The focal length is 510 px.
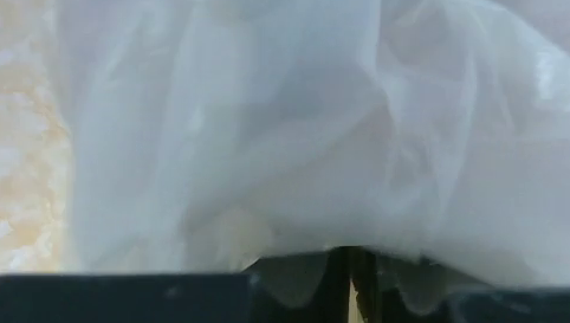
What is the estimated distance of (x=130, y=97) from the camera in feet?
0.936

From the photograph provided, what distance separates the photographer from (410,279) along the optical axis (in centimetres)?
7.8

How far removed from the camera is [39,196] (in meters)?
0.304

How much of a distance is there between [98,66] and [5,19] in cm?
6.0

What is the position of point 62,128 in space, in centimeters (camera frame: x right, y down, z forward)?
(-12.2, -1.9, 30.2)

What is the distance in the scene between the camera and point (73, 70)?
0.975 feet

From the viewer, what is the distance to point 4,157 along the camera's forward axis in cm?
30.3

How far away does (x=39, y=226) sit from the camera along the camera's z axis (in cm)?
30.5

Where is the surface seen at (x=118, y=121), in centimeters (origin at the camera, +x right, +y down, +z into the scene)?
(-8.7, -2.2, 28.7)

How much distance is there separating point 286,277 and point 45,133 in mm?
260

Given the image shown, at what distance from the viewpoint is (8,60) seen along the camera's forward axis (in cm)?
30.0

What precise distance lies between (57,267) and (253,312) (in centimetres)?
30.3

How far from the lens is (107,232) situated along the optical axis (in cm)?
29.4

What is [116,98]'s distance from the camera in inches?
11.33

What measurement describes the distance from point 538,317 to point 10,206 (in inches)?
12.56

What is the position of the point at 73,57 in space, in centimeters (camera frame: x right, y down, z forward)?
(-11.5, -5.8, 29.7)
